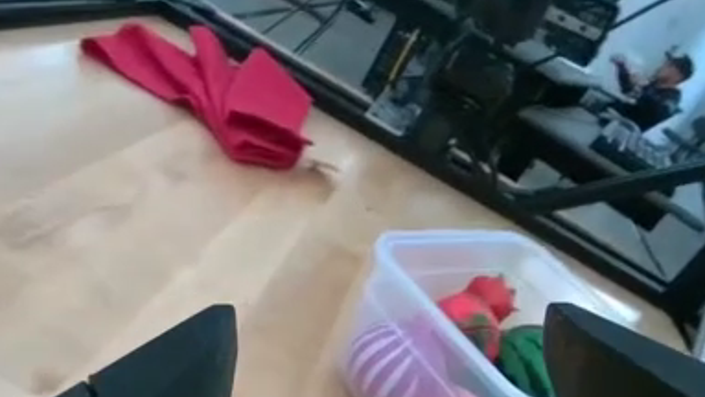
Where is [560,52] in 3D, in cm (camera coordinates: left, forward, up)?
(-18.5, 54.0, 13.0)

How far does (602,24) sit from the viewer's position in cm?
52.2

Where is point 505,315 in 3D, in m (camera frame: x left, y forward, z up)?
(-0.095, 0.369, -0.073)

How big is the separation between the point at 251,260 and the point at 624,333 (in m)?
0.32

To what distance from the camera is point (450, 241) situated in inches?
14.31

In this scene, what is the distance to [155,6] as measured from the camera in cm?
69.9

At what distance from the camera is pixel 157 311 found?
30.5 cm

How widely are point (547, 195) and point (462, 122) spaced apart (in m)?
0.14

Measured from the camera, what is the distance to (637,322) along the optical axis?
63.2 centimetres

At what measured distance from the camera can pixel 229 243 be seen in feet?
1.28

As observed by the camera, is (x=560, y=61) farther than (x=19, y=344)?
Yes

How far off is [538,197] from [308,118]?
291mm

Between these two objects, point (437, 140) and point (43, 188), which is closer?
point (43, 188)

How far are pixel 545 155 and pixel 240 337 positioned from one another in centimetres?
78.5

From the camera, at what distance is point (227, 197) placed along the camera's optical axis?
43.9 cm

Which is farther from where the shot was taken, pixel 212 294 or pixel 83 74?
pixel 83 74

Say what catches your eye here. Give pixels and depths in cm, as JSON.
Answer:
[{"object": "tupperware", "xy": [457, 357], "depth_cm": 26.7}]

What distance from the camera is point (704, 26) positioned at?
10.578 feet
